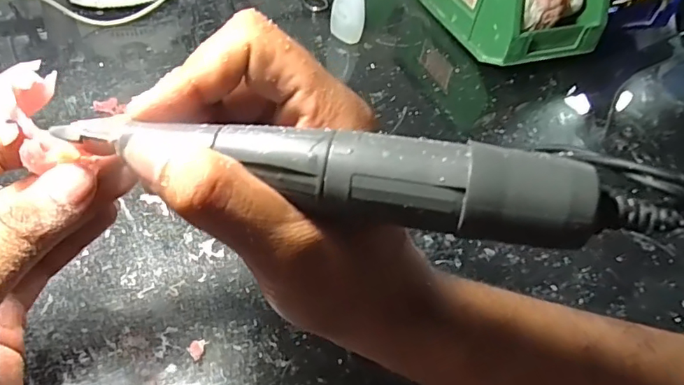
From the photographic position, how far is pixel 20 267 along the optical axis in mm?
157

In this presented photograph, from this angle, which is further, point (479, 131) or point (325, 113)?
point (479, 131)

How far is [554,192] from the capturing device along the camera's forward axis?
5.57 inches

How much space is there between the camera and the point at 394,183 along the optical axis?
0.481ft

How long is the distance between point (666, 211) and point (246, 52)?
0.126 meters

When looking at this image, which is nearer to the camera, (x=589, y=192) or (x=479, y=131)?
(x=589, y=192)

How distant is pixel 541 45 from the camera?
455 millimetres

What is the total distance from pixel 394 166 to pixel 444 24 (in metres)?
0.411

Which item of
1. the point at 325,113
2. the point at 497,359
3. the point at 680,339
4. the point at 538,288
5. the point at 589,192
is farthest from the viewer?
the point at 538,288

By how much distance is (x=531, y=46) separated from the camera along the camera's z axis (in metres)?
0.452

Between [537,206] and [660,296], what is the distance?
0.239 m

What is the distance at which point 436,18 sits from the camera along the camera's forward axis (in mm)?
528

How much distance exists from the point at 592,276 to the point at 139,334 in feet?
0.886

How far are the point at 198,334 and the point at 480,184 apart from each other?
0.184 m

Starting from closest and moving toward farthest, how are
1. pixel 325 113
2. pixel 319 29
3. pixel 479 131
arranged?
pixel 325 113 < pixel 479 131 < pixel 319 29

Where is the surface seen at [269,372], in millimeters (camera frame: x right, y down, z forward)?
(-37, 91, 259)

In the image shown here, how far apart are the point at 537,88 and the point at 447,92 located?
0.267 ft

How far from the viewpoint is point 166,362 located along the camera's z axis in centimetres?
25.4

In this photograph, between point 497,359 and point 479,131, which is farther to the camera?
point 479,131

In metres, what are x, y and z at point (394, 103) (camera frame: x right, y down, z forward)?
(0.042, -0.073, 0.423)

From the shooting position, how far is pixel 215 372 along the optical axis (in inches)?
10.02

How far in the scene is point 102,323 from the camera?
26.2 centimetres

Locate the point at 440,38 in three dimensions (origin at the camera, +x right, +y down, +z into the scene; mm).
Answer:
(95, -150, 510)
